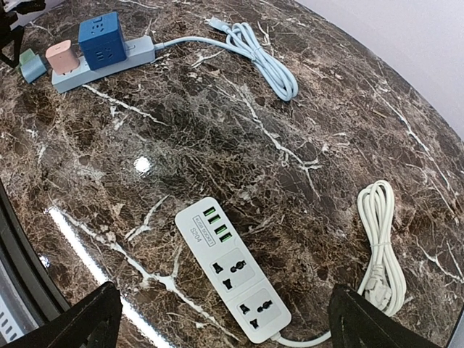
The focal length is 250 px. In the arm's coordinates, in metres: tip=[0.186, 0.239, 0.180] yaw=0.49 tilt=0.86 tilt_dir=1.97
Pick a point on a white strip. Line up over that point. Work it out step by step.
White strip: at (232, 267)
Spot straight below the gripper: (210, 286)
Offset right in the image ~ 0.020 m
Offset up in the image ~ 0.019 m
Image right, in the arm's axes = (cos(yaw), sin(yaw)) = (cos(0.49), sin(0.49)) = (0.882, 0.471)
Image up, in the arm's axes = (-sin(yaw), cos(yaw)) = (-0.471, 0.882)
Move = offset right * image right + offset up * image up = 0.020 * (0.882, 0.471) + 0.019 * (-0.471, 0.882) = (0.009, 0.026) m
New position = tip + move = (0.186, 0.239) + (0.009, 0.026) = (0.195, 0.265) m
Distance to move = sqrt(0.009**2 + 0.026**2) = 0.028 m
Lined up to begin with (within 0.02 m)? 0.028 >= 0.02, so no
